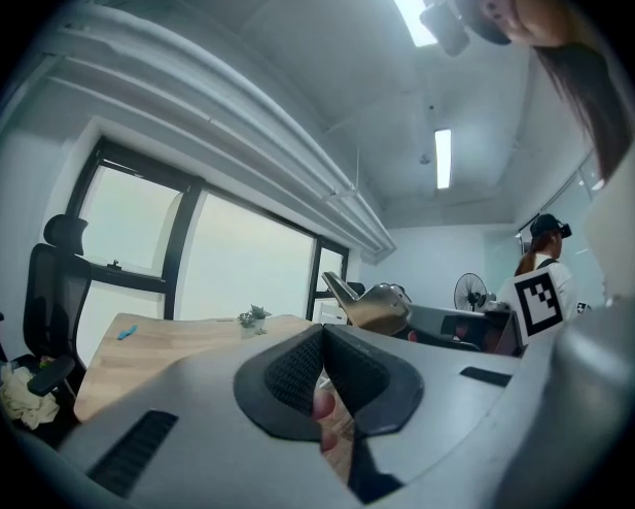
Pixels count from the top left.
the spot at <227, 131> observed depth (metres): 0.81
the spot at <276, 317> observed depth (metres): 1.28
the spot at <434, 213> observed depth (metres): 2.81
